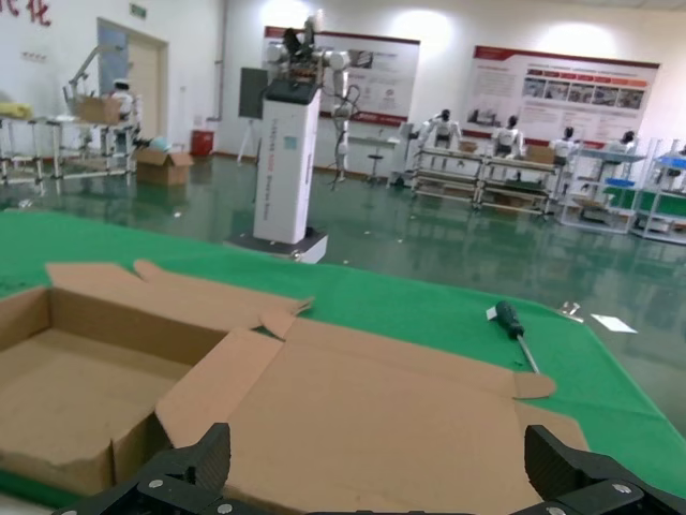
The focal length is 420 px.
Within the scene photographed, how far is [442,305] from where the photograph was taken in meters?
0.710

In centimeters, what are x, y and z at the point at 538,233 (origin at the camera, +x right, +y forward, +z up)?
(230.9, 499.8, 31.9)

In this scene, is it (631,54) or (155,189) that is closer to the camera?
(155,189)

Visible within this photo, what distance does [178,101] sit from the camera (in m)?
6.412

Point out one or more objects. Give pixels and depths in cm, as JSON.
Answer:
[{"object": "lid", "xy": [364, 420], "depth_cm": 33.9}]

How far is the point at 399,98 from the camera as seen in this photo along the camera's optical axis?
629.4 cm

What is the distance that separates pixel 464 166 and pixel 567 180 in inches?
55.88

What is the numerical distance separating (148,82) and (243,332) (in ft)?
21.814

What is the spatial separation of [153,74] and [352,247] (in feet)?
14.598

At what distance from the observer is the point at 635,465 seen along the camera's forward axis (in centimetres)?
40.7

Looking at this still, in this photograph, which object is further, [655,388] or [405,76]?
[405,76]

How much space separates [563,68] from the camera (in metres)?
5.860

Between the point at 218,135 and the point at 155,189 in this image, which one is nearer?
the point at 155,189

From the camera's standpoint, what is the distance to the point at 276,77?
249.2 centimetres

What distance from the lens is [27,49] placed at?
14.572 feet

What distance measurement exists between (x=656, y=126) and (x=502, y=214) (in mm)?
2505

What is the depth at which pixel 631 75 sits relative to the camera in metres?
5.738

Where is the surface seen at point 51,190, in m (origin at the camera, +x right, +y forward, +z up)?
(-2.984, 4.226, 0.708)
